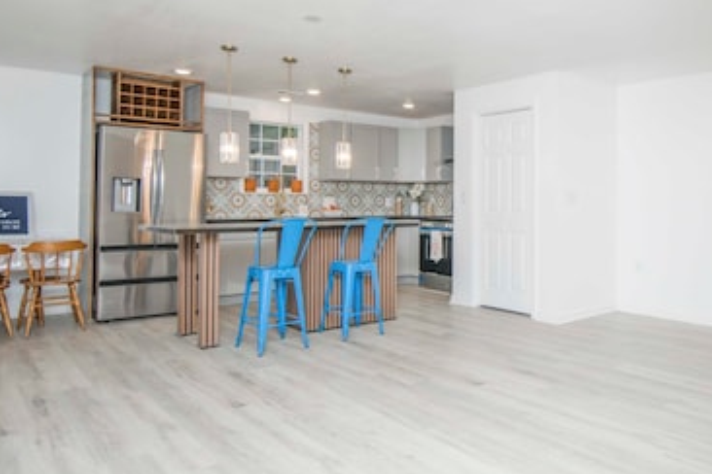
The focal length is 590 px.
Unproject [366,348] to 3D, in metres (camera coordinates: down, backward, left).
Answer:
(0.84, -4.64, -0.11)

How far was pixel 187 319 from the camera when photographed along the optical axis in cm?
532

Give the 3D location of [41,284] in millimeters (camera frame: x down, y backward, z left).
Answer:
(373, -5480, 2571)

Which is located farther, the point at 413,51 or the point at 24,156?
the point at 24,156

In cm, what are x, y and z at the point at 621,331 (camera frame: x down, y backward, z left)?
(83, -496, -233)

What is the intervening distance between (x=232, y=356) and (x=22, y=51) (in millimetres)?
3110

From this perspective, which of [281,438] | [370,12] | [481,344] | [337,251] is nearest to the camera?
[281,438]

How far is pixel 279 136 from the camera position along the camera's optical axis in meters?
7.69

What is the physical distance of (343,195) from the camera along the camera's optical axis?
329 inches

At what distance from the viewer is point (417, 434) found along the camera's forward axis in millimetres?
2914

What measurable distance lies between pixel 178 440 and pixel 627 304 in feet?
15.1

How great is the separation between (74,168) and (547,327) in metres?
4.84

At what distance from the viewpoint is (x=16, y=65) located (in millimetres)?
5863

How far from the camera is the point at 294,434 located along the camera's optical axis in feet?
9.85

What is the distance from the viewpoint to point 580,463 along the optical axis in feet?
8.21

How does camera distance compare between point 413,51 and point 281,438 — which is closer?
point 281,438

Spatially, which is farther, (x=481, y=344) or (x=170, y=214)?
(x=170, y=214)

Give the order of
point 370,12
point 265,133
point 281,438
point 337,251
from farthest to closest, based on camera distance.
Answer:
point 265,133
point 337,251
point 370,12
point 281,438

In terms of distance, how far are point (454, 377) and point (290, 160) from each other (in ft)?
7.37

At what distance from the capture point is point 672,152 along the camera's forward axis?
17.6 feet

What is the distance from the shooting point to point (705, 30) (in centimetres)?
374

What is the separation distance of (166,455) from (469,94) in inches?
183

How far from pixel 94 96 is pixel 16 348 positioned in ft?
7.71
